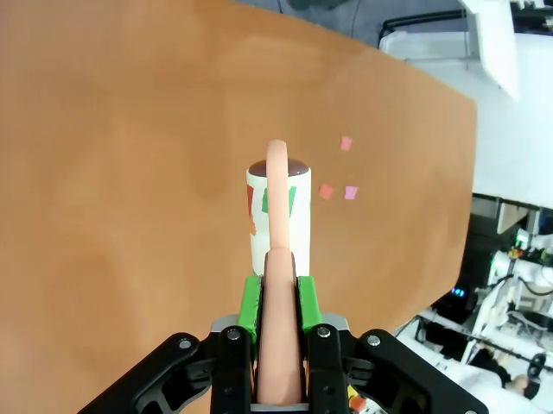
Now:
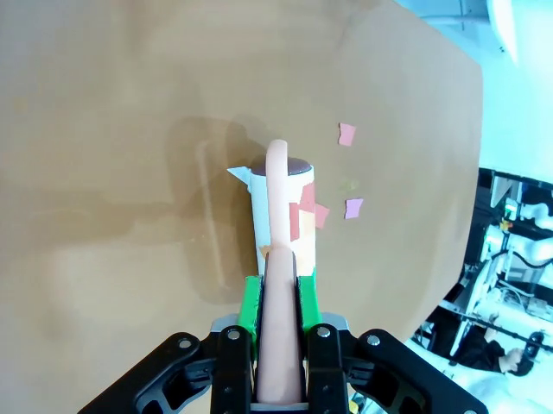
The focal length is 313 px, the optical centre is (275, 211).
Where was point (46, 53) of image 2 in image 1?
[190, 80]
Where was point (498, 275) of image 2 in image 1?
[509, 304]
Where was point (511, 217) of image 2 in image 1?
[522, 247]
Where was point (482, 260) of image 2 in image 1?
[489, 284]
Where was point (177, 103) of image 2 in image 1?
[252, 115]
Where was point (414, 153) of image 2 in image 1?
[401, 164]
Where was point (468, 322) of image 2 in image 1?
[475, 343]
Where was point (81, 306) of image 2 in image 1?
[187, 215]
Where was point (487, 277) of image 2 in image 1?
[496, 302]
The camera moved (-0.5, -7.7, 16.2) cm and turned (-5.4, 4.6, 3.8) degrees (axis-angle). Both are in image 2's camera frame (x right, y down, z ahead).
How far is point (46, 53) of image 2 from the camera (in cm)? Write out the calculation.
In image 1: (190, 80)
Lens distortion: too large to triangulate
Depth ≈ 11.3 cm
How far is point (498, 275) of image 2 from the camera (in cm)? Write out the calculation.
In image 1: (509, 304)
Lens distortion: too large to triangulate
Depth ≈ 221.8 cm
